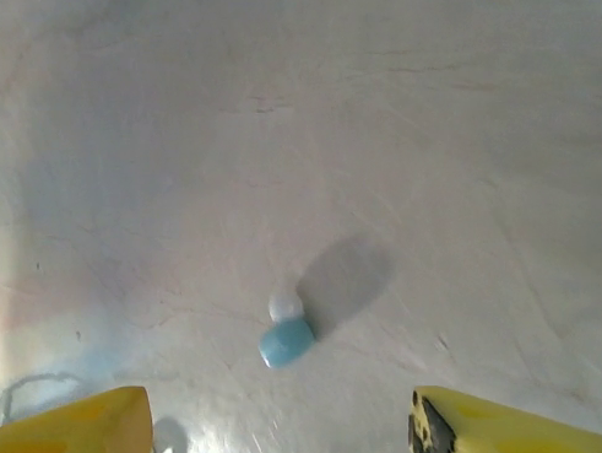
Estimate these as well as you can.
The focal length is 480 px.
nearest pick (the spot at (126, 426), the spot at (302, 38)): The spot at (126, 426)
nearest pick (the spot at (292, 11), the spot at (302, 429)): The spot at (292, 11)
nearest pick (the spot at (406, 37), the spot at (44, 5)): The spot at (406, 37)
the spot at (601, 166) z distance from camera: 112 mm
